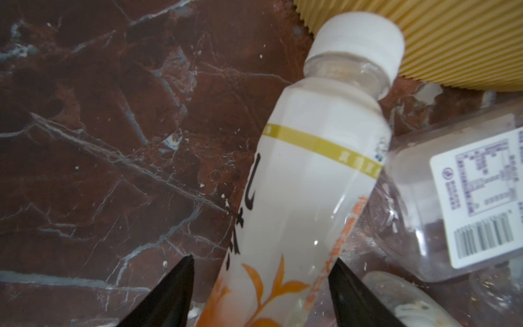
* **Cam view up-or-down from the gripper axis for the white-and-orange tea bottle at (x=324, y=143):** up
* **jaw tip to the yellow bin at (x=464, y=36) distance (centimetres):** 13.1
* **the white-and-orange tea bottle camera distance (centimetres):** 6.6
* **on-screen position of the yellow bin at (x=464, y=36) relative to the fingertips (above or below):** above
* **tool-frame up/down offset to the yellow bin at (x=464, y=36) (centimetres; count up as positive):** 9.7
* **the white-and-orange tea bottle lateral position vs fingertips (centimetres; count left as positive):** -2.4
